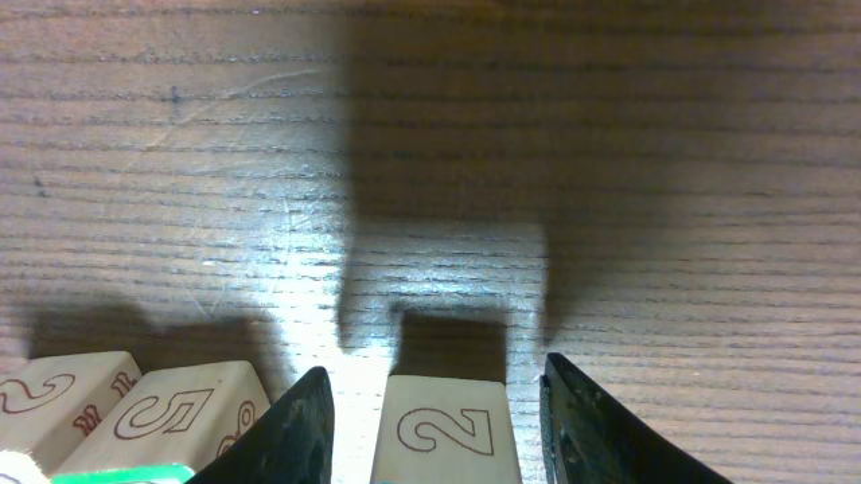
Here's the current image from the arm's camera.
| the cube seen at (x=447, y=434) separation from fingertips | 9 millimeters |
